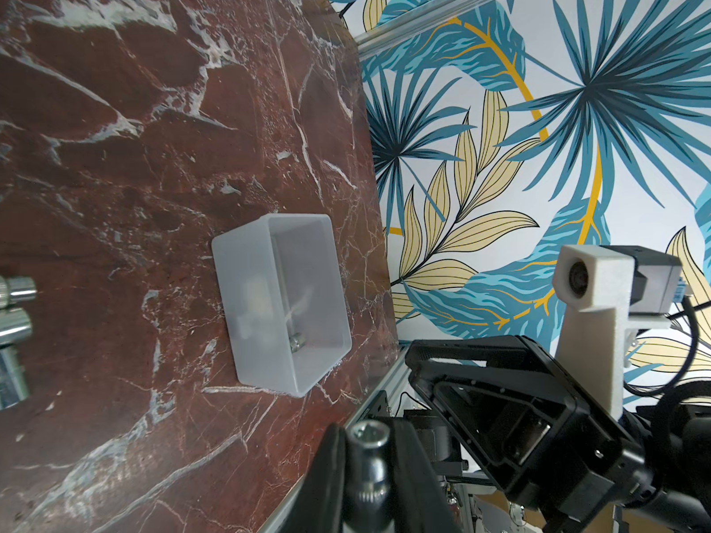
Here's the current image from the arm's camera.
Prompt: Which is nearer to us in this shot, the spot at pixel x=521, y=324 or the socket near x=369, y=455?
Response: Of the spot at pixel x=521, y=324 and the socket near x=369, y=455, the one in front from the camera's view is the socket near x=369, y=455.

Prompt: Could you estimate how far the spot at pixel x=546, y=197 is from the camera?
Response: The distance from the camera to the spot at pixel x=546, y=197 is 625 mm.

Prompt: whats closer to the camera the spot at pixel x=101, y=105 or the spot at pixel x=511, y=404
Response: From the camera's viewpoint, the closer of the spot at pixel x=101, y=105 and the spot at pixel x=511, y=404 is the spot at pixel x=511, y=404.

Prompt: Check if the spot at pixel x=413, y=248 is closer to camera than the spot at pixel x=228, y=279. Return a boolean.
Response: false

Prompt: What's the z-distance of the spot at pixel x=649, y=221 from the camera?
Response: As far as I can tell, the spot at pixel x=649, y=221 is 555 mm from the camera.

